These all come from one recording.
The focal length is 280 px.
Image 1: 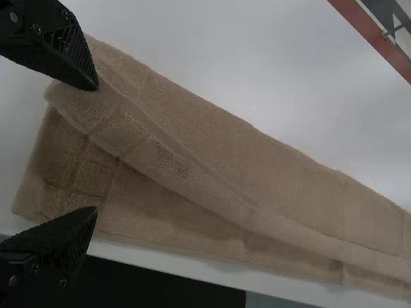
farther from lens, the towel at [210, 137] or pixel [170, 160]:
towel at [210, 137]
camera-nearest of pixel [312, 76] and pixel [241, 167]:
pixel [241, 167]
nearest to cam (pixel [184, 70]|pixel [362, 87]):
pixel [184, 70]
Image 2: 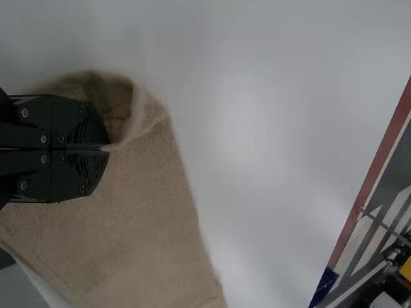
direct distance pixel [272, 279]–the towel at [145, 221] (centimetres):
44
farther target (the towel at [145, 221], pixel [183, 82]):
towel at [145, 221]
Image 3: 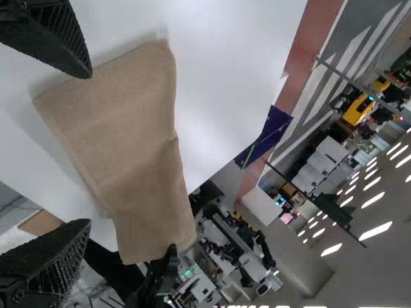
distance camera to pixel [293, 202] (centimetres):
904
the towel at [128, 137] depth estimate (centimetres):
41
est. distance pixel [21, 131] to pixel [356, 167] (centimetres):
1073
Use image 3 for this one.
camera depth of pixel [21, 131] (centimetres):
30
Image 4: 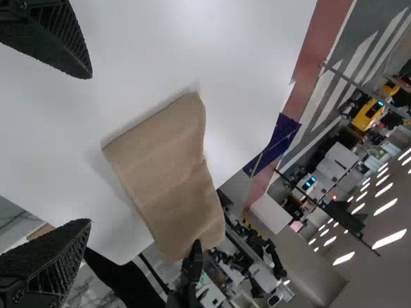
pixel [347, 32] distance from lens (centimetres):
332
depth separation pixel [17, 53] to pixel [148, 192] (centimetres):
28
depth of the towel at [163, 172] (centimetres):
50
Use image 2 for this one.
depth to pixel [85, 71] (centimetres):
19
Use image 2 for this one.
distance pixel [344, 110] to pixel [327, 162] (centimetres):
10
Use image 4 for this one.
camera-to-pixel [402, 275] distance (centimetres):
449
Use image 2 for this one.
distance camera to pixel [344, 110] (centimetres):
41
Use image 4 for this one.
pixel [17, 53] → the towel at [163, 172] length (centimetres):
31
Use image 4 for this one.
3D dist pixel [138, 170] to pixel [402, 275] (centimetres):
554
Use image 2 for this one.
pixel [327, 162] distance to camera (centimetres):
46
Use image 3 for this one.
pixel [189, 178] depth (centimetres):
79
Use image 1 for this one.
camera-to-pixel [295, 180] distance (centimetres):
38
